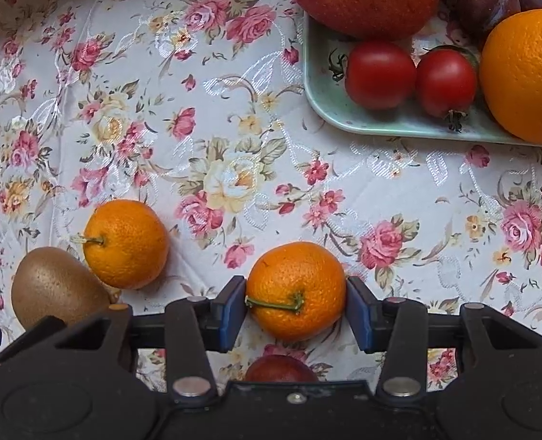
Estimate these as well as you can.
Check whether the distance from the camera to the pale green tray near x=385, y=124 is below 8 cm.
no
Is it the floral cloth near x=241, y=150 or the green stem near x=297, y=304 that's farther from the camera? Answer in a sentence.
Of the floral cloth near x=241, y=150 and the green stem near x=297, y=304, the one sitting further away is the floral cloth.
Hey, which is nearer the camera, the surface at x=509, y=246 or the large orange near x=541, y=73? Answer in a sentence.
For the surface at x=509, y=246 versus the large orange near x=541, y=73, closer to the camera is the large orange near x=541, y=73.
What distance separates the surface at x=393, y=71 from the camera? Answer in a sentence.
The image puts the surface at x=393, y=71 at a depth of 14.0 cm.
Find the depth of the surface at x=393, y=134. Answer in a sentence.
The image puts the surface at x=393, y=134 at a depth of 15.8 cm.
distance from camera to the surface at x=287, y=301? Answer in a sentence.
The depth of the surface at x=287, y=301 is 12.3 cm.
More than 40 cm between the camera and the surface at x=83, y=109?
no
